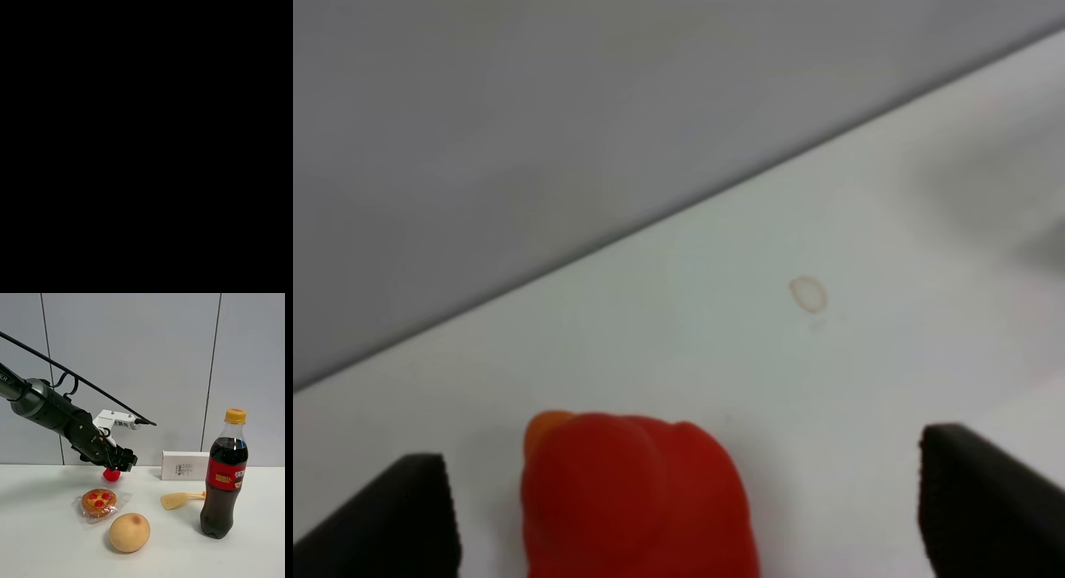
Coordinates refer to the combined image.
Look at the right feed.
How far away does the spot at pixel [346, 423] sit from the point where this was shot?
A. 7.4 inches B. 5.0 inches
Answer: A
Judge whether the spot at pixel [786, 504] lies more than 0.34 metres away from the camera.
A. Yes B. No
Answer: B
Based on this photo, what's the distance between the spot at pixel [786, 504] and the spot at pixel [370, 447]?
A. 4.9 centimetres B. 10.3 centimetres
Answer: B
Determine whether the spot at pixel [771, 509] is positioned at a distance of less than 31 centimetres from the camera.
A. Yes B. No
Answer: A
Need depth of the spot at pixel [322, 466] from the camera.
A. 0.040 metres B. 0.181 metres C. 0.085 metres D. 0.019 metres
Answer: B
